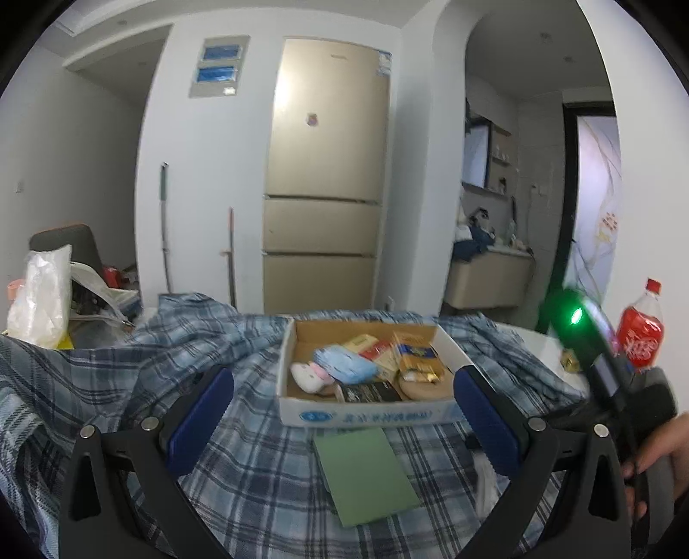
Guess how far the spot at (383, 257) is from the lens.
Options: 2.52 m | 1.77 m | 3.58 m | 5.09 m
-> 1.77 m
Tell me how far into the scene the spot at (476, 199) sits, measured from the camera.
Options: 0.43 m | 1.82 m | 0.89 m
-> 1.82 m
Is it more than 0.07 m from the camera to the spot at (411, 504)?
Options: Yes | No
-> Yes
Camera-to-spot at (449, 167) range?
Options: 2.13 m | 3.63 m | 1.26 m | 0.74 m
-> 1.26 m
